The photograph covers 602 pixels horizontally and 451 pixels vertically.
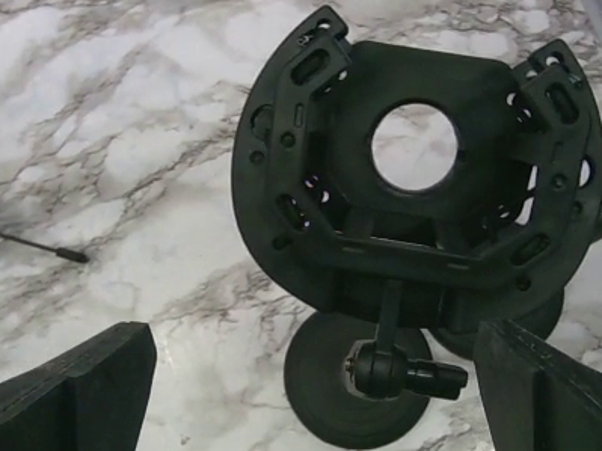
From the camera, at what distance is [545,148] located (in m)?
0.165

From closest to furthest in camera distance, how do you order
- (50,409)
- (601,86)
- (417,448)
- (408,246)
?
(50,409) < (408,246) < (417,448) < (601,86)

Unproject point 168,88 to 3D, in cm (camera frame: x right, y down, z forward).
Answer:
(-10.8, -11.2, 50.0)

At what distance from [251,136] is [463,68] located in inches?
2.66

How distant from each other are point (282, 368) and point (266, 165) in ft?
0.979

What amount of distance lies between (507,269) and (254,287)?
1.020 ft

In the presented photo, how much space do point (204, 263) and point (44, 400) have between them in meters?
0.368

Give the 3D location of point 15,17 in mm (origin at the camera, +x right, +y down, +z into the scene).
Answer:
(-242, -177, 527)

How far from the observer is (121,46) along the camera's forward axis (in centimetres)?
51.3

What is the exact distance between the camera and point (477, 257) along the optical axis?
0.162 meters

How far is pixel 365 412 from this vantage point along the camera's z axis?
0.414 meters

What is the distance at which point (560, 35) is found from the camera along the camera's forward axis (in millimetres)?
484

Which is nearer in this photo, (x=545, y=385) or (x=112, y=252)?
(x=545, y=385)

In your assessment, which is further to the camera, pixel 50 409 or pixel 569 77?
pixel 569 77

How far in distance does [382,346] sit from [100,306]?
337mm

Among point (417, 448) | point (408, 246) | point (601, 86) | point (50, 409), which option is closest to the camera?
point (50, 409)

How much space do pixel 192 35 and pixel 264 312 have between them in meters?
0.241

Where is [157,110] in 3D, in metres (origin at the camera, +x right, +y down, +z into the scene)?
(-0.116, -0.093, 0.496)

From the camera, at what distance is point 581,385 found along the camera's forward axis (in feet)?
0.306

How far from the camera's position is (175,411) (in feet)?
1.439

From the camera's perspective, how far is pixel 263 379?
43.9cm

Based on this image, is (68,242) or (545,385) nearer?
(545,385)

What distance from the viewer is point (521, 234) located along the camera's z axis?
162mm
